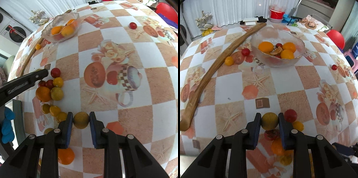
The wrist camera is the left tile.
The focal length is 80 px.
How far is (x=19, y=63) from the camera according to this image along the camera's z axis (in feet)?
0.942

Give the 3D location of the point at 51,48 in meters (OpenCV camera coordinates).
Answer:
(-0.111, -0.127, 0.222)

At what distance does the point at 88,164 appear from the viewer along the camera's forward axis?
0.113m

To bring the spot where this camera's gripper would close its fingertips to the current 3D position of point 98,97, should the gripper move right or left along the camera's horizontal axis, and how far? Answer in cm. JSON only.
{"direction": "right", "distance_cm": 2.8}

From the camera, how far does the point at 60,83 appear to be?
0.532ft

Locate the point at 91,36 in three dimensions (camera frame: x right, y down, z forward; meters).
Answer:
(0.010, -0.134, 0.185)

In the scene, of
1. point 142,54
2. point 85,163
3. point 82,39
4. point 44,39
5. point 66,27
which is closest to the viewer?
point 85,163

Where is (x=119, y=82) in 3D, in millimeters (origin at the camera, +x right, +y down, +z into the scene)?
(53, -12, 139)

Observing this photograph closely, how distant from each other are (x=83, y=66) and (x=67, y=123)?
11.9 centimetres

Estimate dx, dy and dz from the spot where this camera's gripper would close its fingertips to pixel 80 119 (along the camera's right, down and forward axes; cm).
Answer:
(0.0, -0.1, -1.6)

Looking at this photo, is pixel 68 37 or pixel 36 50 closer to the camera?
pixel 68 37

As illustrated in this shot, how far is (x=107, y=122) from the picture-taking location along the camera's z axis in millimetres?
129

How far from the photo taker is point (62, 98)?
0.165 metres

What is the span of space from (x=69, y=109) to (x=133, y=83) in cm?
12.6

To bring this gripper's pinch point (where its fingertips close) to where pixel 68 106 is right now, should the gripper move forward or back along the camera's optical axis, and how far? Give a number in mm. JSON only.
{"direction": "forward", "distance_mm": 29}

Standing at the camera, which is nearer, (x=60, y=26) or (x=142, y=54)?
(x=142, y=54)

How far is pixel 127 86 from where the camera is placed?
5.24 inches

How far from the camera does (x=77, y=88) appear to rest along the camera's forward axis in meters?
0.160

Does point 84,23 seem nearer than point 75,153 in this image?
No

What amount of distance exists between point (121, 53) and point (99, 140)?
156 mm

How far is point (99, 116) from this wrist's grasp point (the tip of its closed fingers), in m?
0.032

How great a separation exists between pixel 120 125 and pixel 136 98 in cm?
5.1

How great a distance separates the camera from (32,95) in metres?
0.199

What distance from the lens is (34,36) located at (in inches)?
12.39

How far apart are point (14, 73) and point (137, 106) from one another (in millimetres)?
479

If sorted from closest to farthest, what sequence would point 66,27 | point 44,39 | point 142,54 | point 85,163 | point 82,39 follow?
point 85,163, point 142,54, point 66,27, point 82,39, point 44,39
